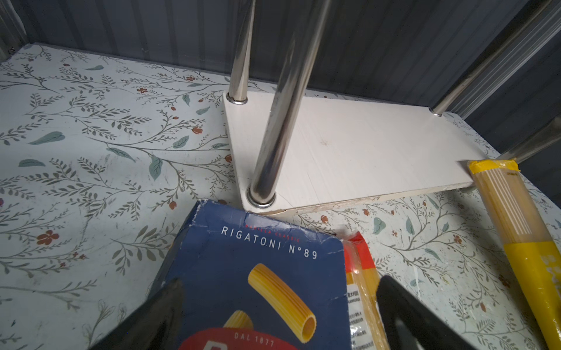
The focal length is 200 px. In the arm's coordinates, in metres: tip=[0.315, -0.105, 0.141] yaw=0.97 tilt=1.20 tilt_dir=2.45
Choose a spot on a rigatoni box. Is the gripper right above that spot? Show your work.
Rigatoni box: pixel (242, 266)
Going straight down, the gripper lands at: (257, 313)
Error right in the picture ≈ -0.014 m
Error up in the picture ≈ 0.029 m
Picture right, in the arm's axes = (cos(yaw), sin(yaw)) = (cos(0.97), sin(0.97)) = (0.565, 0.825)
Picture up, in the arm's axes = (-sin(yaw), cos(yaw)) = (-0.825, 0.565)
Move = error right × picture right + error up × picture up = -0.014 × (0.565, 0.825) + 0.029 × (-0.825, 0.565) = (-0.032, 0.005) m
Goal = tip + move = (0.315, -0.105) + (-0.032, 0.005) = (0.283, -0.100) m
Length of the move = √((-0.032)² + 0.005²) = 0.032 m
Lined up (within 0.02 m)? 0.032 ≥ 0.02, so no
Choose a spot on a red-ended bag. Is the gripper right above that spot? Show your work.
Red-ended bag: pixel (359, 273)
Going straight down, the gripper lands at: (257, 313)
Error right in the picture ≈ 0.108 m
Error up in the picture ≈ 0.039 m
Picture right, in the arm's axes = (cos(yaw), sin(yaw)) = (cos(0.97), sin(0.97)) = (0.565, 0.825)
Picture up, in the arm's axes = (-sin(yaw), cos(yaw)) = (-0.825, 0.565)
Move = error right × picture right + error up × picture up = 0.108 × (0.565, 0.825) + 0.039 × (-0.825, 0.565) = (0.029, 0.111) m
Goal = tip + move = (0.315, -0.105) + (0.029, 0.111) = (0.344, 0.006) m
Length of the move = √(0.029² + 0.111²) = 0.115 m
Lined up (within 0.02 m)? 0.115 ≥ 0.02, so no
